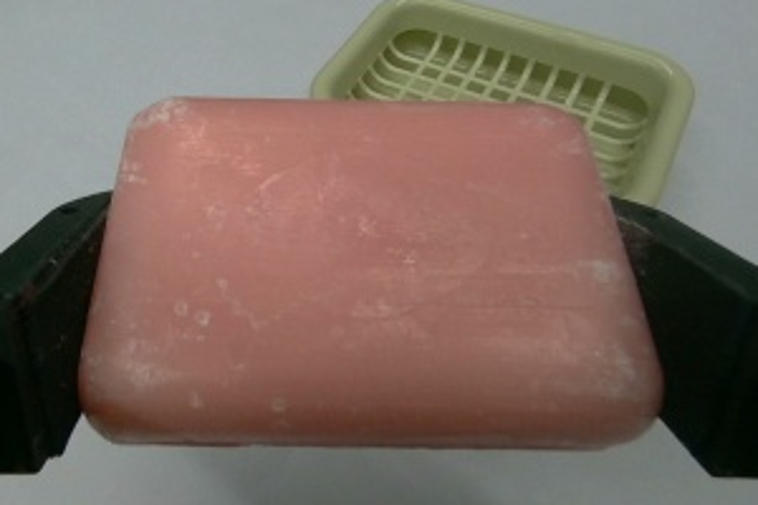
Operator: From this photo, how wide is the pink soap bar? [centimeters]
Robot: 5.0 cm
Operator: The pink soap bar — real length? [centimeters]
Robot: 7.1 cm
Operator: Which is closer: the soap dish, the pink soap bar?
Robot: the pink soap bar
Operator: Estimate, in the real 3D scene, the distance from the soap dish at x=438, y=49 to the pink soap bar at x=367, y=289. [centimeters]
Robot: 18.8 cm
